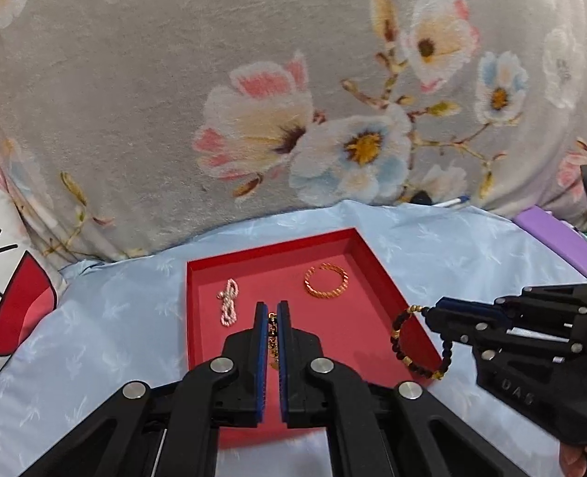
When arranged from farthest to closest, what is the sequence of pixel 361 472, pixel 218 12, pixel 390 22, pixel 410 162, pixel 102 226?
1. pixel 410 162
2. pixel 102 226
3. pixel 390 22
4. pixel 218 12
5. pixel 361 472

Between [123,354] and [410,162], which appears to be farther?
[410,162]

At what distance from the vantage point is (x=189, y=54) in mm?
280

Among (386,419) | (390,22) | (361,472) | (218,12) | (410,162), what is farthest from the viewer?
(410,162)

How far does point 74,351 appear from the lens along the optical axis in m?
0.286

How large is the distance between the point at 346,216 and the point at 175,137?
1.001 ft

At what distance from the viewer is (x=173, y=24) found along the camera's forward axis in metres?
0.247

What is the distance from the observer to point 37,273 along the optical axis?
32.3cm

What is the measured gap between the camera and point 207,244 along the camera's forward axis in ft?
1.535

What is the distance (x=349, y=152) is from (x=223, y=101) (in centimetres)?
21.1

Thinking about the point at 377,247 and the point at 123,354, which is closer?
the point at 123,354

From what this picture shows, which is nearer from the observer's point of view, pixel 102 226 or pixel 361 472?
pixel 361 472

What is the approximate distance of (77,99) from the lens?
10.53 inches

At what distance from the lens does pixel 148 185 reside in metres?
0.392

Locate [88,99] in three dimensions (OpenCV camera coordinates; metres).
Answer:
(-0.272, -0.188, 0.274)

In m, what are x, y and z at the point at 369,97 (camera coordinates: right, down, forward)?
(0.115, -0.205, 0.371)

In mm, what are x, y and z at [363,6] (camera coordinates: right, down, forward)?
(99, -302, 273)

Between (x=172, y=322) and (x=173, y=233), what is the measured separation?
181mm

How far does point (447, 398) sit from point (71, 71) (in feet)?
1.986

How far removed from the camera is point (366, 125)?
40.5 centimetres

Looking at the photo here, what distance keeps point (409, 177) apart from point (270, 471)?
20.16 inches

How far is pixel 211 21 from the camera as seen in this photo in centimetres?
25.7

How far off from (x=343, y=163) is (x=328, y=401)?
1.386ft
